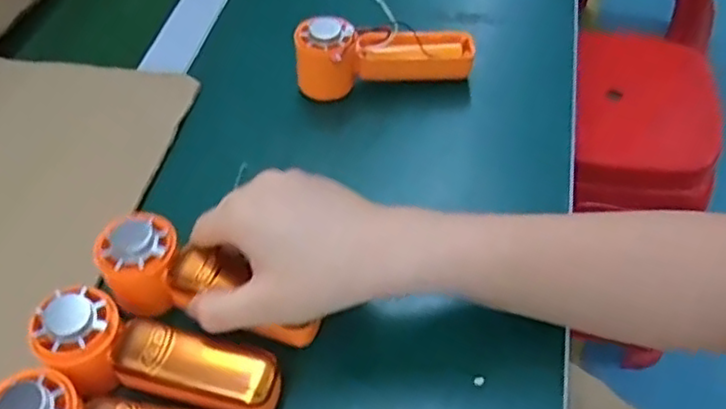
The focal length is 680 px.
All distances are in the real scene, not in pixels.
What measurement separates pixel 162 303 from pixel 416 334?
14.4 cm

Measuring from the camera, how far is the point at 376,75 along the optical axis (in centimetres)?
49.8

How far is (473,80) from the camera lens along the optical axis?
514 mm

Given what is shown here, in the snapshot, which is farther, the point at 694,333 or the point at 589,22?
the point at 589,22

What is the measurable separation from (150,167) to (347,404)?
0.719ft

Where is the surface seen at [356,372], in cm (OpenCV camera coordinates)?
(-0.4, 9.4, 37.7)

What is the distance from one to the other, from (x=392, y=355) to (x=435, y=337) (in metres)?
0.027

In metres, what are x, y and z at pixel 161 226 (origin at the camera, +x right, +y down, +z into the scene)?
(-0.113, 0.012, 0.377)

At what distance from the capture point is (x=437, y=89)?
0.511 m

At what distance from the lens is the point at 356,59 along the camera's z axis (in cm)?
48.8

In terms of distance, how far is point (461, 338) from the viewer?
0.390 m

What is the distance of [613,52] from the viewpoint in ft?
3.076

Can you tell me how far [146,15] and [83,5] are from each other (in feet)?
0.269

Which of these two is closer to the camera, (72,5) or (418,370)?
(418,370)

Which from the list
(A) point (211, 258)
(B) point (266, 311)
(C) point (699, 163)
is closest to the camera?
(B) point (266, 311)

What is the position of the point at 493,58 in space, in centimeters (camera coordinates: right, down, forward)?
(10.0, -11.2, 52.3)

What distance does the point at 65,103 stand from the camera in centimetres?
50.5

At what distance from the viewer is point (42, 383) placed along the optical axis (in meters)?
0.319

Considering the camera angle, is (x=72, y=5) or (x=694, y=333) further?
(x=72, y=5)

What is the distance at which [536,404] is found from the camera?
367 millimetres

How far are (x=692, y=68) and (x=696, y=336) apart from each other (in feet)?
2.329

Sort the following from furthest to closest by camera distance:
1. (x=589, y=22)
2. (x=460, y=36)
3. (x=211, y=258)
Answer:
(x=589, y=22), (x=460, y=36), (x=211, y=258)

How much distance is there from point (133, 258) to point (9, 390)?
87 millimetres
